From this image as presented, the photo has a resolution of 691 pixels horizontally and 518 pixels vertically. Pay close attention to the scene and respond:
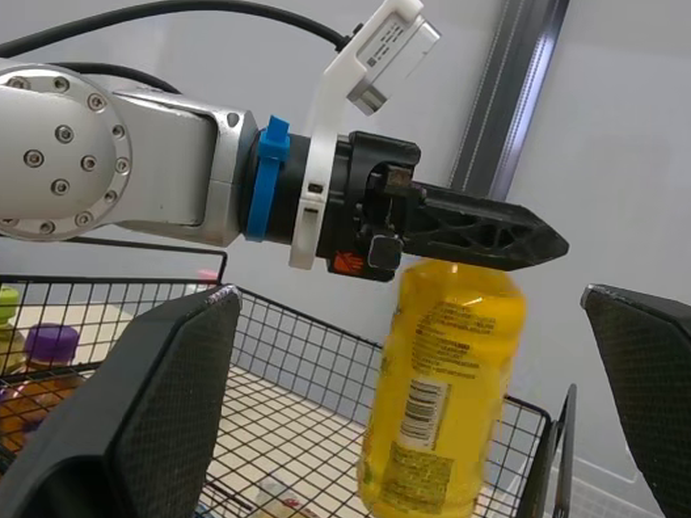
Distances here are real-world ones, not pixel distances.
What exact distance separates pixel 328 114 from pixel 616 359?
143 mm

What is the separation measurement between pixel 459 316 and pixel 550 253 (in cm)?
4.5

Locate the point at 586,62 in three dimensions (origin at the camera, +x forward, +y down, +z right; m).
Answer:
(0.714, -0.284, 0.348)

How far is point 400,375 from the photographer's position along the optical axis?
0.227 metres

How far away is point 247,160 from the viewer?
208mm

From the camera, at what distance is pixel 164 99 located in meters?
0.194

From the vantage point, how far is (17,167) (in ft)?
0.547

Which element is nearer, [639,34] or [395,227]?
[395,227]

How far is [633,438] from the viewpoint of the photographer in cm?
8.3

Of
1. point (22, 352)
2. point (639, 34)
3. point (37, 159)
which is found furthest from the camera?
point (639, 34)

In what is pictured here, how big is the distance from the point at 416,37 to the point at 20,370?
0.350 metres

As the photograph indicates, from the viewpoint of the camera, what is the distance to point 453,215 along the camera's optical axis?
7.64 inches

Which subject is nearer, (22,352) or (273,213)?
(273,213)

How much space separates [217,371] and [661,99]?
0.769m

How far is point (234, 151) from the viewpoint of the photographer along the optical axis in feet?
0.653

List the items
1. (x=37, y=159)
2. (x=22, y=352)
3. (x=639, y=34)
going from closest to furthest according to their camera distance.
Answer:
1. (x=37, y=159)
2. (x=22, y=352)
3. (x=639, y=34)

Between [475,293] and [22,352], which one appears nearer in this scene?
[475,293]

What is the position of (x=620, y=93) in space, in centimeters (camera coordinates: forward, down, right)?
(69.1, -23.2, 38.6)

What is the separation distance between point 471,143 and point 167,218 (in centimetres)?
63.5

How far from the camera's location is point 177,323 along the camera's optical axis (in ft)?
0.251

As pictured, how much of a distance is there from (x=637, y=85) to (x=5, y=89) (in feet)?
2.463

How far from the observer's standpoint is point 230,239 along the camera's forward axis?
0.699 ft

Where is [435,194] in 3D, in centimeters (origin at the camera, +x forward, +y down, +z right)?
(20.3, -2.6, 3.6)
